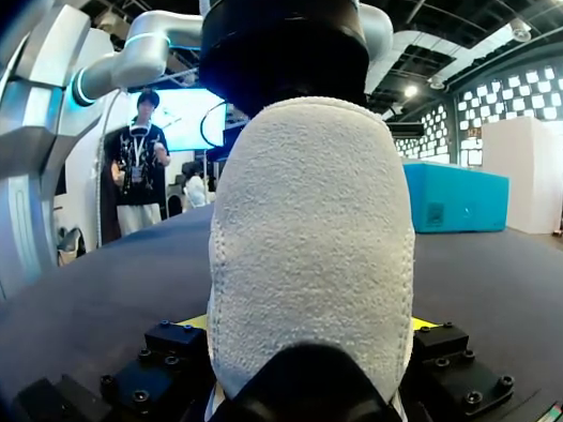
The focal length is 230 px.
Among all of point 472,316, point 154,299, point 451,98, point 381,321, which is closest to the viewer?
point 381,321

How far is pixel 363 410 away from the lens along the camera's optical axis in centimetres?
3.8

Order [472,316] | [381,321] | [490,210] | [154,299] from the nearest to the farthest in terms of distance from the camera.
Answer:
1. [381,321]
2. [472,316]
3. [154,299]
4. [490,210]

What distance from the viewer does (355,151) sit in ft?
0.207

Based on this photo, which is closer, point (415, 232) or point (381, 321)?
point (381, 321)

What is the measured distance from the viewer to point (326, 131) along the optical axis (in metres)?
0.065

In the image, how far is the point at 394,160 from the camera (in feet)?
0.213

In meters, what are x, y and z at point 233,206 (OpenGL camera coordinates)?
(-0.014, 0.002, -0.064)

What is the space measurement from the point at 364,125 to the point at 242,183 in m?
0.042

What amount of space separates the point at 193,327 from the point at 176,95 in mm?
2386

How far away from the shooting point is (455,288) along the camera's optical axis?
0.170m

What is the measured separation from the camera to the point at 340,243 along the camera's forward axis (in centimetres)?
5.6

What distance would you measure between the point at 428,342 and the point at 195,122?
2.307 meters

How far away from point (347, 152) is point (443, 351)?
7.8 cm

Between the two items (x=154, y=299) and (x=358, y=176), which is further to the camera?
(x=154, y=299)

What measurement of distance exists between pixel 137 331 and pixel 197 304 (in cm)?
6.2

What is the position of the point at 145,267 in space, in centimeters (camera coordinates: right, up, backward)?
(-18.8, -7.1, -26.0)

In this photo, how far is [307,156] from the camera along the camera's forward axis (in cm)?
6.3

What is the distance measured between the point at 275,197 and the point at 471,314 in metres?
0.192

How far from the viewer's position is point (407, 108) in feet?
18.573

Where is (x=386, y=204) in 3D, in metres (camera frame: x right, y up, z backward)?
(0.030, 0.002, -0.060)

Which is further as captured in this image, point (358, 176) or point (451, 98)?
point (451, 98)

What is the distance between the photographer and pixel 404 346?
0.164 feet
